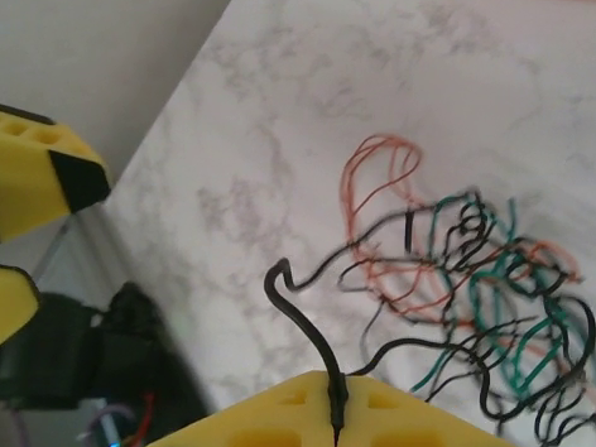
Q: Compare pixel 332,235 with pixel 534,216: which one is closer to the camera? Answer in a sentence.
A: That would be pixel 534,216.
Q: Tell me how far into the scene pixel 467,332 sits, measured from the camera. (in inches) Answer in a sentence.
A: Pixel 467,332 sits about 11.9 inches away.
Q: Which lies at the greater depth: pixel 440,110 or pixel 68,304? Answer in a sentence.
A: Pixel 68,304, it's more distant.
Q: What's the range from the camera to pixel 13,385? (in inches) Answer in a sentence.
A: It's about 14.8 inches away.
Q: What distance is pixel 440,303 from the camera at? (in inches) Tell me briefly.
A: 12.6 inches, roughly.
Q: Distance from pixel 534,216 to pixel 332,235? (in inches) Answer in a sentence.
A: It's about 6.1 inches.
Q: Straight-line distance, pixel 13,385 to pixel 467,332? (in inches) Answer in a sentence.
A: I'd say 12.7 inches.
